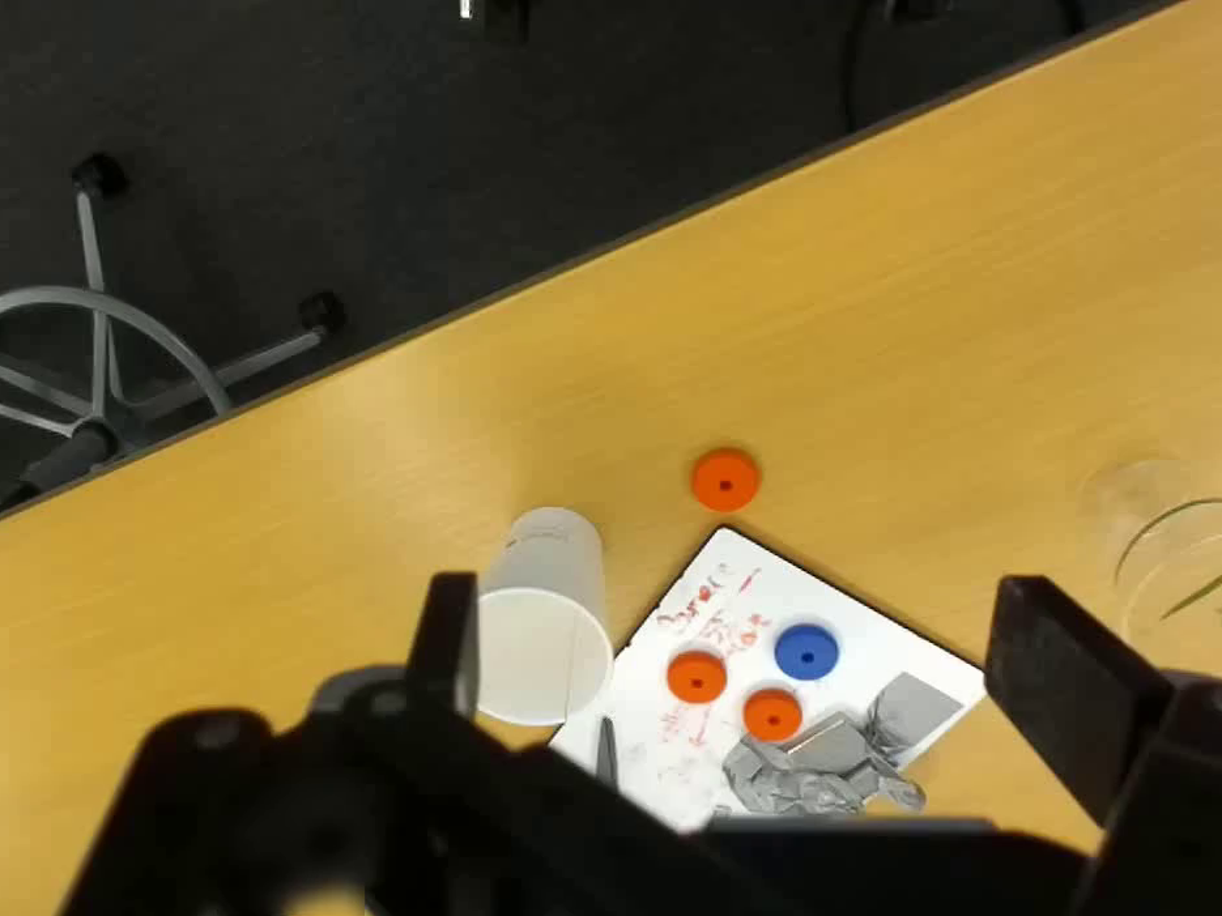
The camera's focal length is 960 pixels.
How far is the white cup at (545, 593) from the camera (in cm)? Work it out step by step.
Physical size ≈ 12.5 cm
Opposite edges: (545, 507), (545, 724)
Size in pixels = 724 - 507 = 217 px
Depth = focal length * physical size / size in pixels = 960 * 12.5 / 217 = 55.3 cm
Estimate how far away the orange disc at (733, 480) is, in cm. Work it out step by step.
Physical size ≈ 3.6 cm
Opposite edges: (693, 480), (758, 480)
Size in pixels = 758 - 693 = 65 px
Depth = focal length * physical size / size in pixels = 960 * 3.6 / 65 = 53.2 cm
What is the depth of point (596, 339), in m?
0.523
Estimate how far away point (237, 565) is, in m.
0.633
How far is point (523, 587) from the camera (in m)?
0.470
